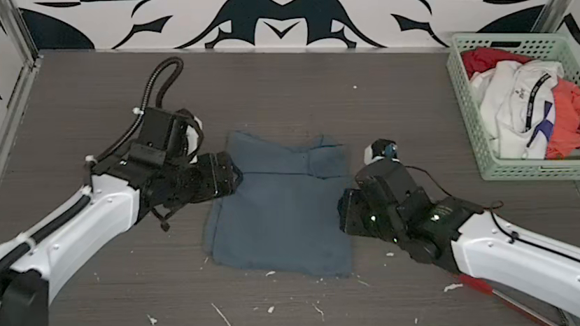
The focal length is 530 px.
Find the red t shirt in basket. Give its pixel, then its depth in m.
(574, 133), 0.999 m
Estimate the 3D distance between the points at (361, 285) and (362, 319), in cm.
5.7
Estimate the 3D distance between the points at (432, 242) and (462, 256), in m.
0.040
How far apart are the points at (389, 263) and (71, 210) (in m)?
0.581
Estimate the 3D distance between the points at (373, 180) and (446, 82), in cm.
58.9
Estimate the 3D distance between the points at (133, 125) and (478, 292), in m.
0.622
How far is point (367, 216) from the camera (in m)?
0.766
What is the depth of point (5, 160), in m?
1.080
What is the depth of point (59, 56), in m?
1.261
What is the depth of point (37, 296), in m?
0.445
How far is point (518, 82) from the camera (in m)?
1.062
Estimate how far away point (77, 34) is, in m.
1.240
